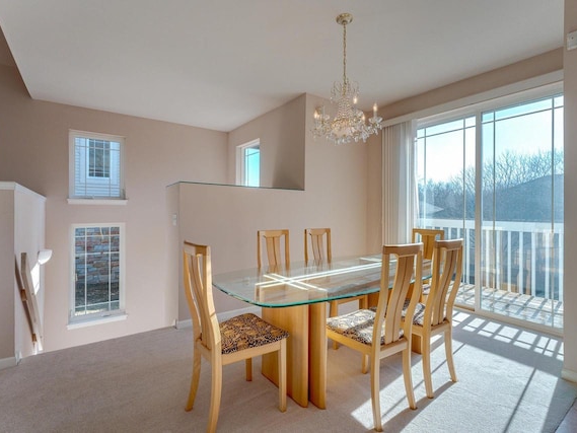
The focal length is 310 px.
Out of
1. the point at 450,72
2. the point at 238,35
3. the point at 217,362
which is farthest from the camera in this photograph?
the point at 450,72

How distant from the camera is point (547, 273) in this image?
3064 mm

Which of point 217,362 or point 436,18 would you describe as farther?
point 436,18

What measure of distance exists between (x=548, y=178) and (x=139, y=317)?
5.62 metres

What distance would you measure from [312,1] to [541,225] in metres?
3.00

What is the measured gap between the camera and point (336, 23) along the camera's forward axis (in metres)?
2.58

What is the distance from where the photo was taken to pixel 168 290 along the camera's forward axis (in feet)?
12.0

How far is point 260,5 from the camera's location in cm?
238

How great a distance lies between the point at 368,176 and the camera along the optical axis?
15.5ft

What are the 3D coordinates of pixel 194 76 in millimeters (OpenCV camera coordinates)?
(-1082, -1611, 3638)

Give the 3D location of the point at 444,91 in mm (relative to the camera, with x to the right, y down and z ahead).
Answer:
(1929, -1538, 3800)

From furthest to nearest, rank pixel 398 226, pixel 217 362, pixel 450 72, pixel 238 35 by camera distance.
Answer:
pixel 398 226 > pixel 450 72 > pixel 238 35 > pixel 217 362

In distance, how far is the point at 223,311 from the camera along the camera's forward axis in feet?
11.9

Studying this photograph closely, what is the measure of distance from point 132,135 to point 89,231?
161cm

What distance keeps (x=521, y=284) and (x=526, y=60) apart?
2311 mm

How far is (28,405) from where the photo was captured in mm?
1995

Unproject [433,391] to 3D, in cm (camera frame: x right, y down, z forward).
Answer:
(97, 118, 207)

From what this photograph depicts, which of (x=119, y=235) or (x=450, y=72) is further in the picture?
(x=119, y=235)

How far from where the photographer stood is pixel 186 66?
133 inches

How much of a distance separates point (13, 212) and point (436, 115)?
4384 millimetres

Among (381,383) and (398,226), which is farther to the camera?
(398,226)

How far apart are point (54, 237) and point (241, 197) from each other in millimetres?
2806

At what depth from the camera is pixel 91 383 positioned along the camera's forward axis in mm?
2222
